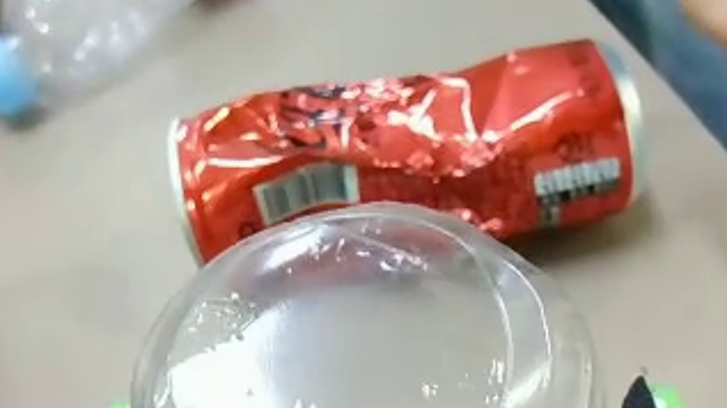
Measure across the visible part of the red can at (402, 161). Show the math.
Real size: about 12.3 cm
Edges: (182, 199), (641, 122)
Size in the image = sqrt((641 - 182)^2 + (199 - 122)^2) = 465 px
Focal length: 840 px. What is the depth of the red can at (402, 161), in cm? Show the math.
Distance = focal length * real size / size in the image = 840 * 12.3 / 465 = 22.2 cm
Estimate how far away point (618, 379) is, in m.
0.203
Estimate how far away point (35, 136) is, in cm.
33.8
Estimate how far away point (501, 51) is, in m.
0.312
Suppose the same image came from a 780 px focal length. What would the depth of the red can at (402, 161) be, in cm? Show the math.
Distance = focal length * real size / size in the image = 780 * 12.3 / 465 = 20.6 cm
